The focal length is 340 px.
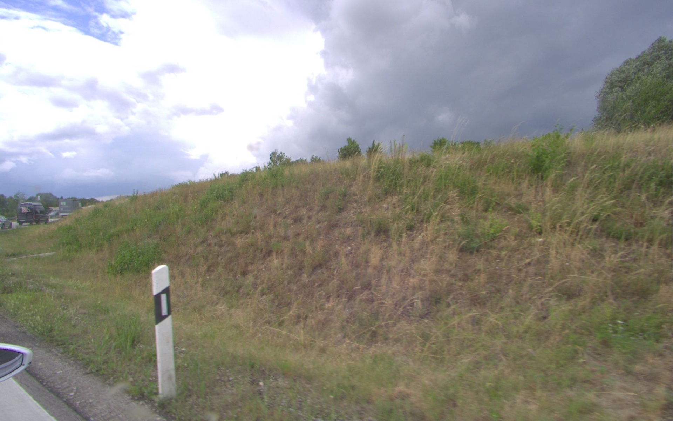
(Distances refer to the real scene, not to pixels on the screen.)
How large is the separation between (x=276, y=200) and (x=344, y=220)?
10.2ft

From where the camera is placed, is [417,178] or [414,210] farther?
[417,178]

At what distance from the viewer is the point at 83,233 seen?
15.7 metres

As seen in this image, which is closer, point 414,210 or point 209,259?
point 414,210

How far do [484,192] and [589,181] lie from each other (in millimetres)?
1696

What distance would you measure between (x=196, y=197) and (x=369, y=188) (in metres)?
8.22

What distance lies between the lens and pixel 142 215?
47.5 feet

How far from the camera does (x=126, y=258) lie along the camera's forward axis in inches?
412

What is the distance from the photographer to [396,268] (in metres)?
6.10

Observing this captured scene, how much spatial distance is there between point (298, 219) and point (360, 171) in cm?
218

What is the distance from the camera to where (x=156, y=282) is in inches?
347

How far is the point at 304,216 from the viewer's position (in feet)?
29.7

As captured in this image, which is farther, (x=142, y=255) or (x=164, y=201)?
(x=164, y=201)

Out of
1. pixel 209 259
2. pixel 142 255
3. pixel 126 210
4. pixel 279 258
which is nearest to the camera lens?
pixel 279 258

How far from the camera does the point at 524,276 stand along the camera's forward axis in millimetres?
5133

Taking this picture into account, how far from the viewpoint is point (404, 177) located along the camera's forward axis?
861 centimetres

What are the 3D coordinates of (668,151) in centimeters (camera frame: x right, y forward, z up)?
(608, 631, 115)

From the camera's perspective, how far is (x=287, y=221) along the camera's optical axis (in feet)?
29.6

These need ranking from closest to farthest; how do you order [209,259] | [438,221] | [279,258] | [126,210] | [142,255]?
[438,221], [279,258], [209,259], [142,255], [126,210]

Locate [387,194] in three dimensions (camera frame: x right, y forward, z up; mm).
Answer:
(1212, 8324, 528)

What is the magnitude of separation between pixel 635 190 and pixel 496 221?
2.35 meters

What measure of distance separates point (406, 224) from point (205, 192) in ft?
32.5

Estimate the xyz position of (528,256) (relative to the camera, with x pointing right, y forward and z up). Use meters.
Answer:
(3.01, 5.43, -0.61)
